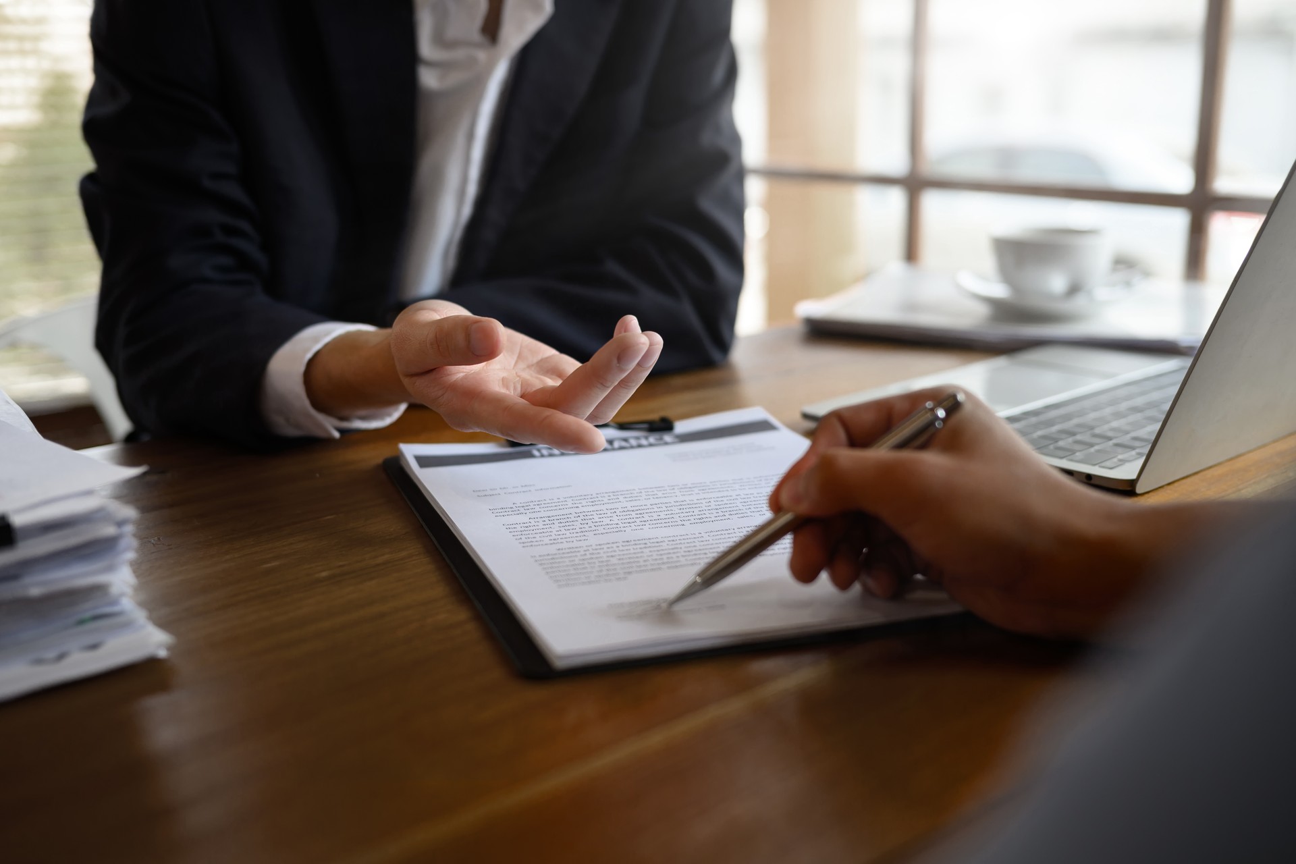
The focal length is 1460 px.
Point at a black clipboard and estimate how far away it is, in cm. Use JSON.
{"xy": [522, 638], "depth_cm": 64.1}
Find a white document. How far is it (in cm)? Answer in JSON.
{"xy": [642, 541], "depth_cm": 71.8}
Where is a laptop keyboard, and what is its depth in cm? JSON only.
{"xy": [1101, 422], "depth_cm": 88.2}
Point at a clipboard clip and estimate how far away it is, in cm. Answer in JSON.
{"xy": [629, 426], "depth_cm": 90.1}
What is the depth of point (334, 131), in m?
1.09
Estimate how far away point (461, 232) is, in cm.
120.7
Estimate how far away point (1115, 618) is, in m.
0.61
